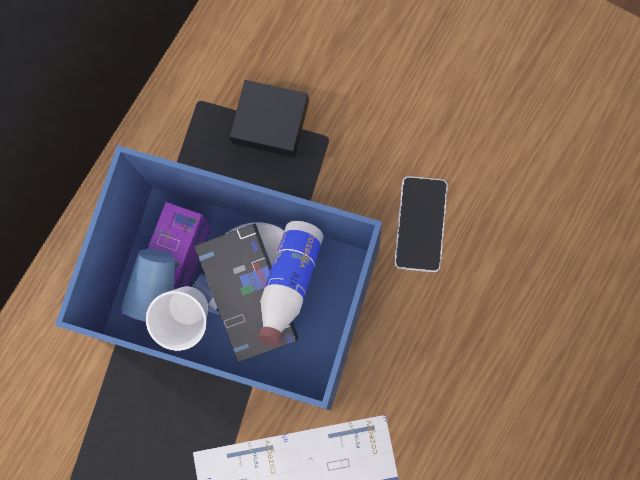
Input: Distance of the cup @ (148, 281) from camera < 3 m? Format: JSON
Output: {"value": true}
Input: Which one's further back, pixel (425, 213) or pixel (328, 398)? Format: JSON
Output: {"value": "pixel (425, 213)"}
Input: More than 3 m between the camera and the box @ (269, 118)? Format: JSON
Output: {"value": false}
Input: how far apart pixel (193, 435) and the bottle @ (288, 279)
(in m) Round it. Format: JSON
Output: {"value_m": 0.3}
